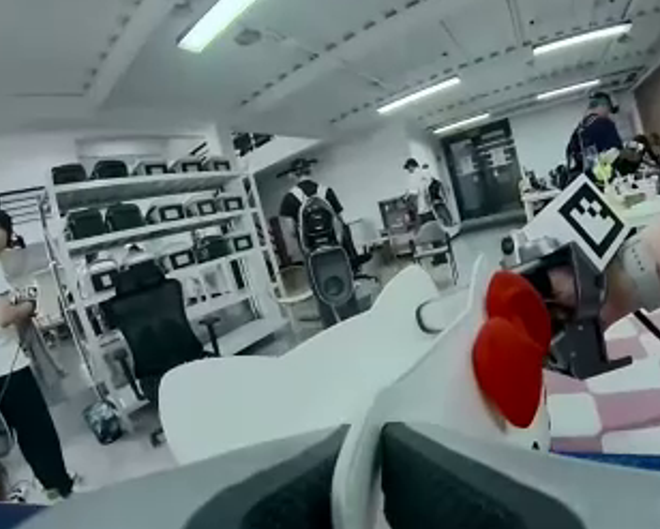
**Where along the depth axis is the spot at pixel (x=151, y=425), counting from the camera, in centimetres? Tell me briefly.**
The distance from the camera to the spot at pixel (x=151, y=425) is 216.1 centimetres.

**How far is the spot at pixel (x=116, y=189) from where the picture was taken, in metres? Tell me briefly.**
In camera coordinates, the spot at pixel (x=116, y=189) has a depth of 2.498 metres.

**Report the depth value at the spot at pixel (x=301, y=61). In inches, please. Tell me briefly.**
The camera is separated from the spot at pixel (x=301, y=61) by 129.2 inches.

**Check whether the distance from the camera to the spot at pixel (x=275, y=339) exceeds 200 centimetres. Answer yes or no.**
Yes

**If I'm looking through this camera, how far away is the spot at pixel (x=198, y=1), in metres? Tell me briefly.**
The depth of the spot at pixel (x=198, y=1) is 1.928 metres.

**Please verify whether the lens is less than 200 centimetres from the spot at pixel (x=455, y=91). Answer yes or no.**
No

